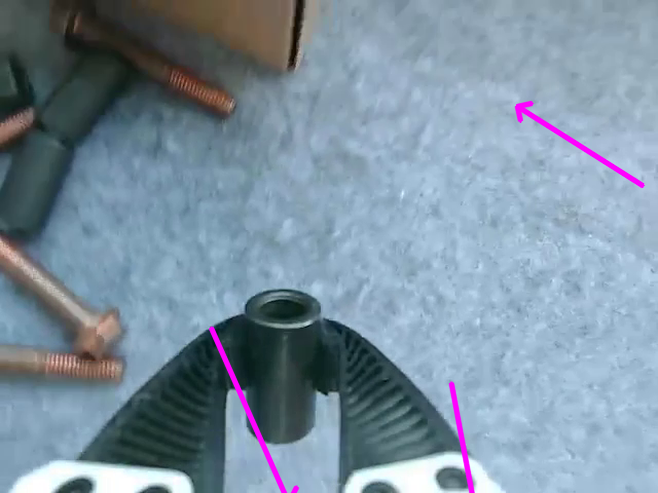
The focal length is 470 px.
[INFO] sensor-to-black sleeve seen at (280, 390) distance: 11.1cm.
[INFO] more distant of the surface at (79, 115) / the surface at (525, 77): The surface at (525, 77).
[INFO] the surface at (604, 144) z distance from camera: 20.2cm.
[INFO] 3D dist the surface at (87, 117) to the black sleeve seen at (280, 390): 11.9cm.
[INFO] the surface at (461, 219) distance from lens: 19.1cm.
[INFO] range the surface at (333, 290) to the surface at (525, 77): 12.2cm.
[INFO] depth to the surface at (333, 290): 18.2cm.
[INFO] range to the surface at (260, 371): 11.1cm.
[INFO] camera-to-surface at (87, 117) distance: 16.5cm.
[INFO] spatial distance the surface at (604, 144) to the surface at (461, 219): 7.3cm.
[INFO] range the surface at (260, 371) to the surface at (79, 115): 11.4cm.
